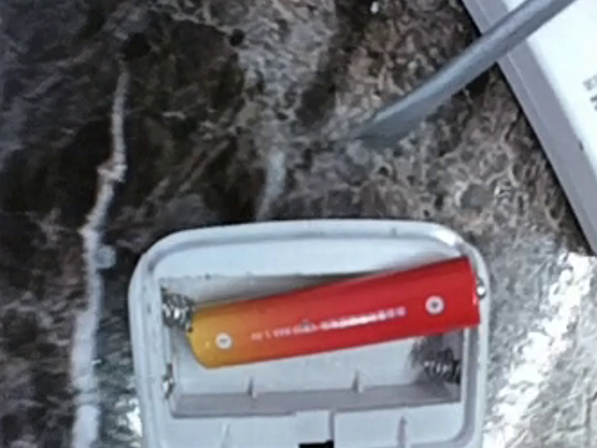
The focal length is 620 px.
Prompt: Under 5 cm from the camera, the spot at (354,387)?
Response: no

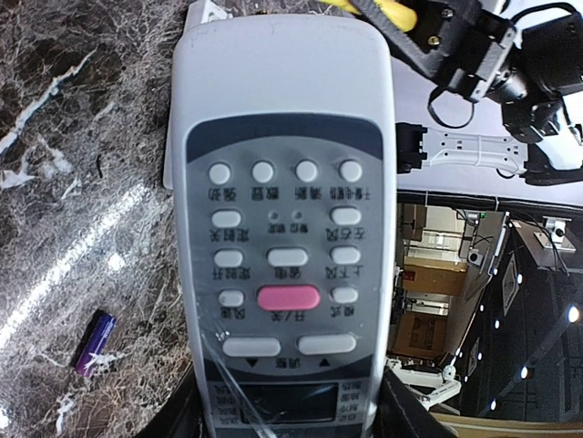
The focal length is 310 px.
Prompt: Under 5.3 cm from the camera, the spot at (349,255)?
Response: no

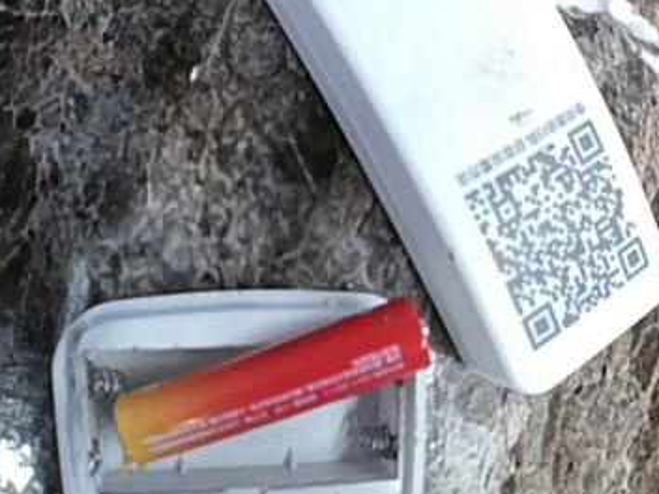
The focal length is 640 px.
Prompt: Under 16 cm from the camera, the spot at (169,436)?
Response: yes

